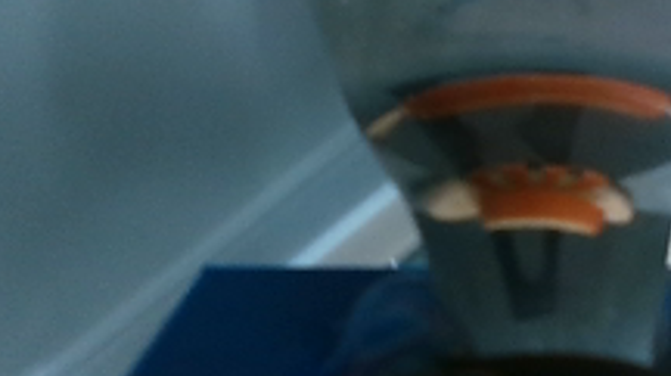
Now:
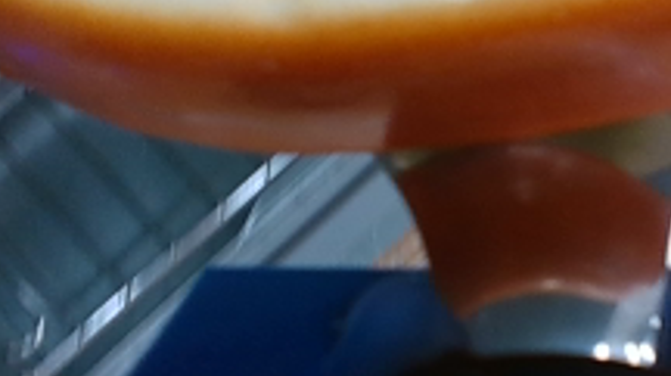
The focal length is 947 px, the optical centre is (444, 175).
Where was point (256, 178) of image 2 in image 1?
hidden
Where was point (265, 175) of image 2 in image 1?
hidden
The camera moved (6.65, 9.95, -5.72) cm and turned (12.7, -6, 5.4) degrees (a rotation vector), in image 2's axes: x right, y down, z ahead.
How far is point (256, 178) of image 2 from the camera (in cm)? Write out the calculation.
Match in image 1: hidden, so can't triangulate
Depth ≈ 28.1 cm
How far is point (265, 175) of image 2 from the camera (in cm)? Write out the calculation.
Match in image 1: hidden, so can't triangulate
Depth ≈ 28.3 cm
